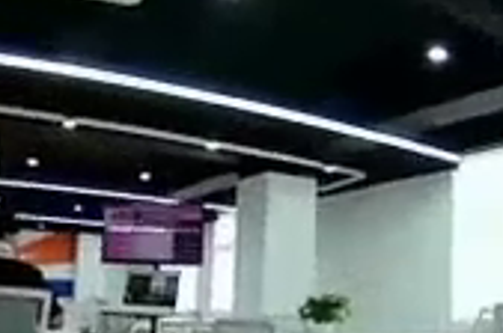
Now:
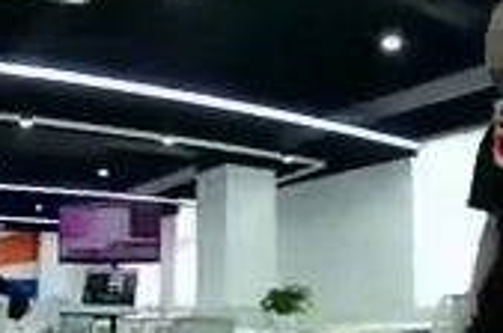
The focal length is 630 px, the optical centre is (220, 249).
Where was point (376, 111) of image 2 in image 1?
[419, 123]
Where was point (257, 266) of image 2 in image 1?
[296, 274]
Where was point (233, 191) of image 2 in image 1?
[274, 199]
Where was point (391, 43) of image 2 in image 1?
[436, 54]
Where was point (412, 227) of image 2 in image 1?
[451, 241]
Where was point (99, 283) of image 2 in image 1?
[141, 284]
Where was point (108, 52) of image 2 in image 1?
[155, 54]
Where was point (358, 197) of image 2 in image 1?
[398, 209]
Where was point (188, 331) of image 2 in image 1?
out of view
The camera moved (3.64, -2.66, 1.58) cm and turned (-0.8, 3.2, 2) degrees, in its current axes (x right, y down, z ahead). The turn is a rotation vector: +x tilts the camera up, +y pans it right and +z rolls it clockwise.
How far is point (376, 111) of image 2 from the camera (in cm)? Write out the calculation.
Same point in image 1: (419, 123)
Lens distortion: too large to triangulate
Estimated depth ≈ 519.2 cm
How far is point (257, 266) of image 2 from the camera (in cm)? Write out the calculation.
Same point in image 1: (296, 274)
Lens distortion: small
With the camera's turn undone = (296, 274) rotated by (0.8, -3.2, -2) degrees = (261, 263)
Parallax in x = 261 − 257 = 4 px, too small to triangulate
Estimated depth ≈ 581.3 cm
